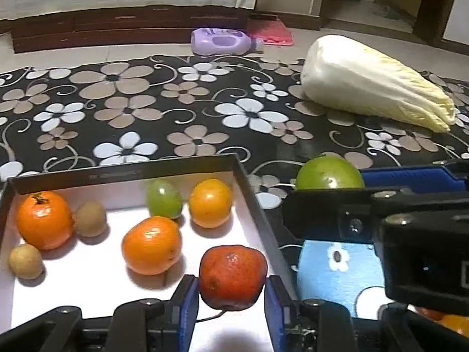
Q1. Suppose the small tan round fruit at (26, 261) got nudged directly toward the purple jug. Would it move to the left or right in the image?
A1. right

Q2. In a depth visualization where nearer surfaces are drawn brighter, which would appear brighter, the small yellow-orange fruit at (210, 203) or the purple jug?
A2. the small yellow-orange fruit

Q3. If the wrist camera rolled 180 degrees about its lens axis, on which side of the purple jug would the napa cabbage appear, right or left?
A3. left

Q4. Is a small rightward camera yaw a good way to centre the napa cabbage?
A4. yes

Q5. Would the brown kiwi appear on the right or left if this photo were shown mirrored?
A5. right

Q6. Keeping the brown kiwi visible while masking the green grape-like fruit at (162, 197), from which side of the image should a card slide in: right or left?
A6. right

